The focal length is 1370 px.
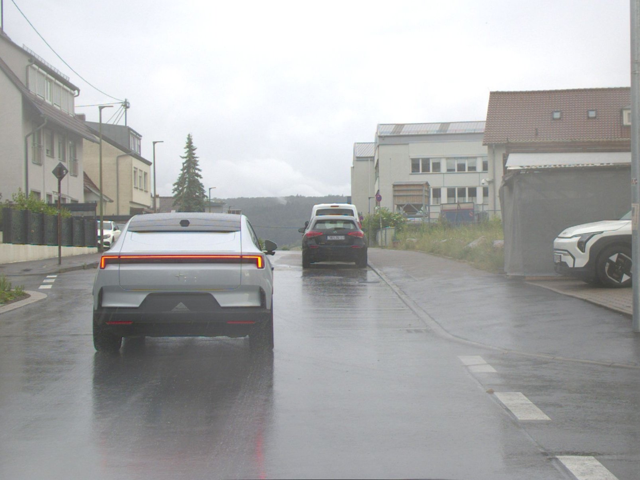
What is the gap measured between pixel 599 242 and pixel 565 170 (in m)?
3.60

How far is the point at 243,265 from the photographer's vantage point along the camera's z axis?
1427 centimetres

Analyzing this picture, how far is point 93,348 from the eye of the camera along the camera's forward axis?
14.0 meters

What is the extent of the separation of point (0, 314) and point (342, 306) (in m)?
18.0

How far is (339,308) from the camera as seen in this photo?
37.0 metres

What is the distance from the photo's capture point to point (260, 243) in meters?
14.2

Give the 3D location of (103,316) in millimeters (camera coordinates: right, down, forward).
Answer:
(-2247, 787, 14275)

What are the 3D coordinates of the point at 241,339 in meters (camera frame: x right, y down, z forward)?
(-0.80, 1.02, 14.08)

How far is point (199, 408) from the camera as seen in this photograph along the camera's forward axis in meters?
14.1

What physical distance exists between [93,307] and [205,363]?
1295 mm

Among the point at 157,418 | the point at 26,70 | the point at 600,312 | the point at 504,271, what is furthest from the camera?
the point at 26,70

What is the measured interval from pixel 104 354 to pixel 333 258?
26038 millimetres

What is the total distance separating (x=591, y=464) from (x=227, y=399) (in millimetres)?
6406

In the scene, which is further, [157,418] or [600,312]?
[600,312]

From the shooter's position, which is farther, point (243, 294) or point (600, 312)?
point (600, 312)

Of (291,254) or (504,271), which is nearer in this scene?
(291,254)

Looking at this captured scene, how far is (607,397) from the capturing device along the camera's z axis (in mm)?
21944

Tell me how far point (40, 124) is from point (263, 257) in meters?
48.9

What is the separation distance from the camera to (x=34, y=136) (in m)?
60.3

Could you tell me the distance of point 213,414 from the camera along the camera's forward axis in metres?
14.1

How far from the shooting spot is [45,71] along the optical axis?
63.0m

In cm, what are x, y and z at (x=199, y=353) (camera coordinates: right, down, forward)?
(-126, 117, 1427)

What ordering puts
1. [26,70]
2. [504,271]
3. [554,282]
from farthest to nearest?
[26,70], [504,271], [554,282]
